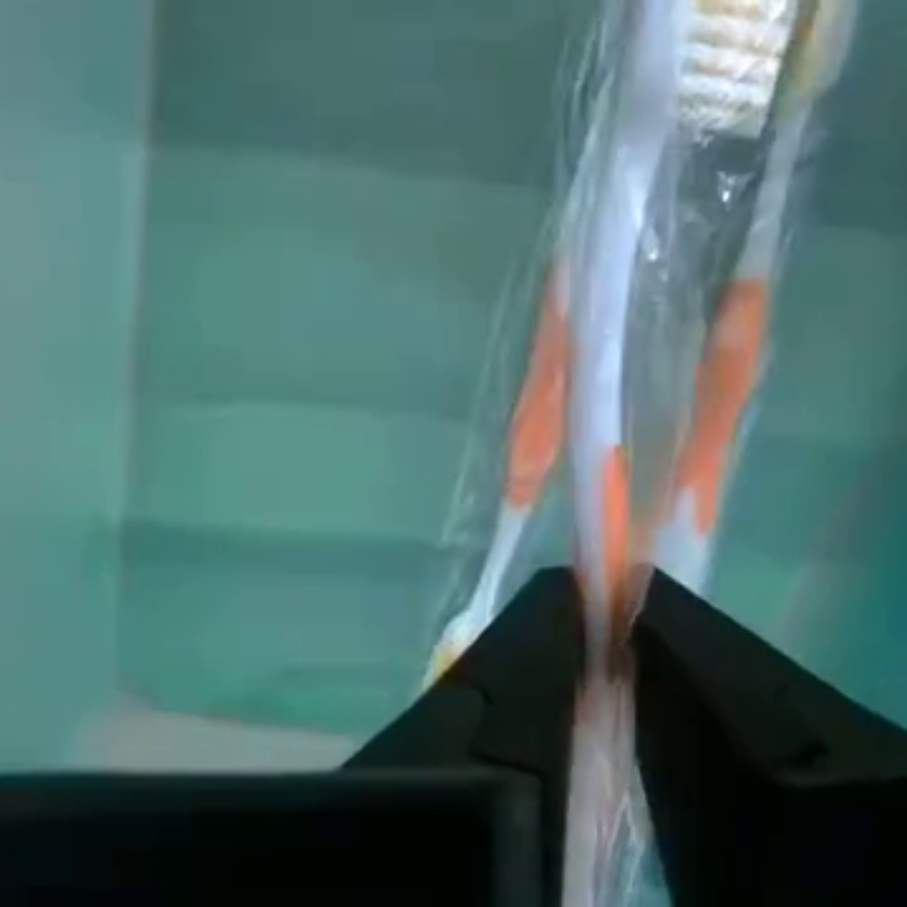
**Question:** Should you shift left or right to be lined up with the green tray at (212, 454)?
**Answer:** left

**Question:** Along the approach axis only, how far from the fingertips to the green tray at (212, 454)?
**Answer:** 7.9 centimeters

